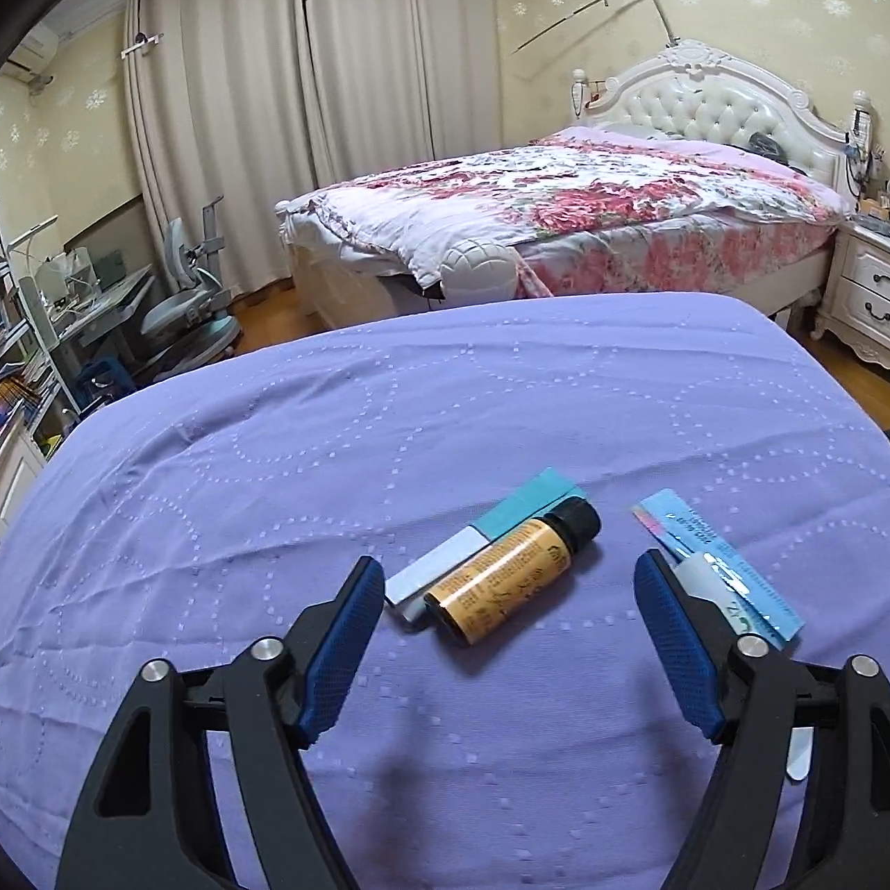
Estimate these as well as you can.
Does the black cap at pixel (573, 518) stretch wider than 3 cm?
no
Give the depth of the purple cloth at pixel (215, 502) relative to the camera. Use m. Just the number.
0.199
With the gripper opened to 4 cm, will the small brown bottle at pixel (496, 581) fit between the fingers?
yes
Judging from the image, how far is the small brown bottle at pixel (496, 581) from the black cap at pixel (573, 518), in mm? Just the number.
38
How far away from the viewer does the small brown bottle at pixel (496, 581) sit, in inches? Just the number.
5.3
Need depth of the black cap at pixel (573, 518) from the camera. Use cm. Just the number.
15.5
